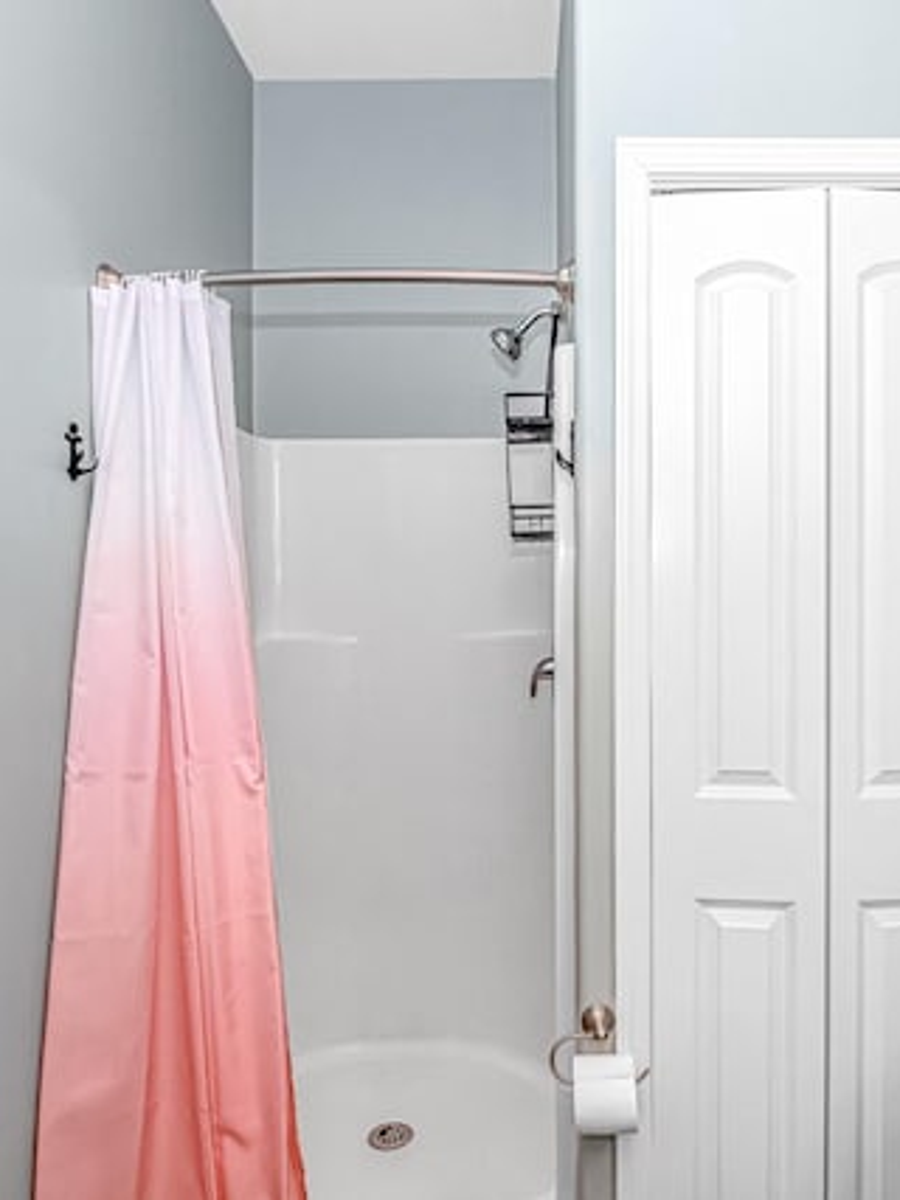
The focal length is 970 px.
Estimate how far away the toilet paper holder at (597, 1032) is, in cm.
146.2
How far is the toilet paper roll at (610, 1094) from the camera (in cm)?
137.9
